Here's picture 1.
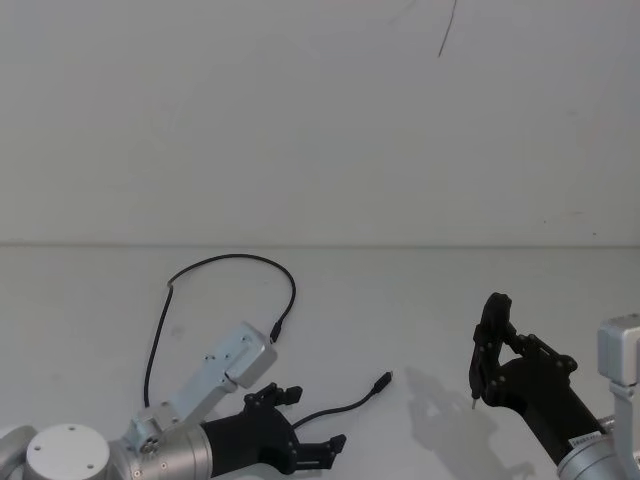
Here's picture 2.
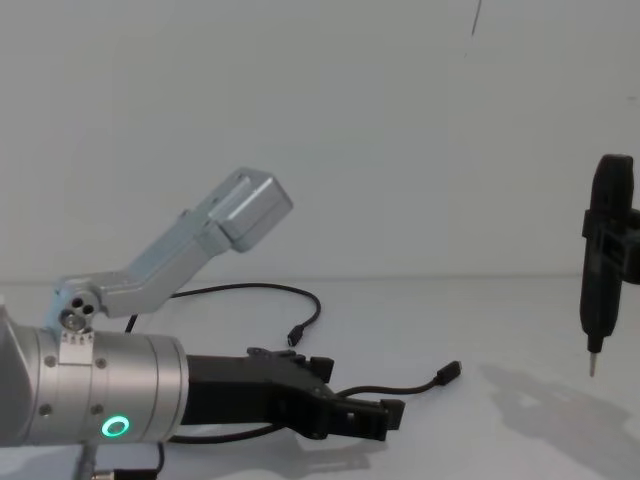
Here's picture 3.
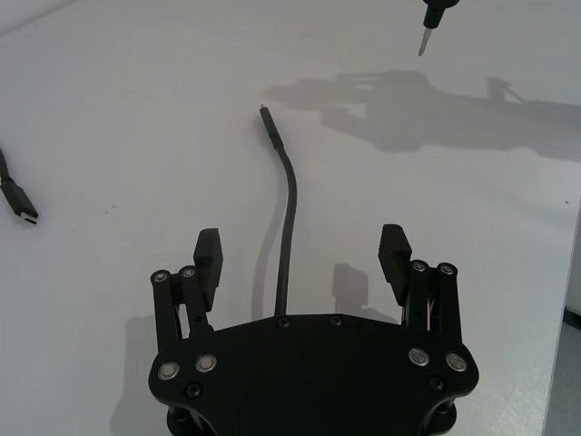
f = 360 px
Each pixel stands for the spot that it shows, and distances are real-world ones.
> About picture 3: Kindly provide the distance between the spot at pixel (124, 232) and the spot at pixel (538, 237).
234 mm.
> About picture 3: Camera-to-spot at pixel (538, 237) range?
198 mm.
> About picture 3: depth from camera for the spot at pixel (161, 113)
269 mm.
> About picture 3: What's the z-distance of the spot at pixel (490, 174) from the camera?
227 mm.
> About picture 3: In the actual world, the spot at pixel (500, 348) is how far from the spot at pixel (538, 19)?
365 mm.
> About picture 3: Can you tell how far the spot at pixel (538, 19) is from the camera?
360 mm.
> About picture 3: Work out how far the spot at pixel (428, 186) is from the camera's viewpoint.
222 mm.
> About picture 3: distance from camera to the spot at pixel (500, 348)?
161 mm.
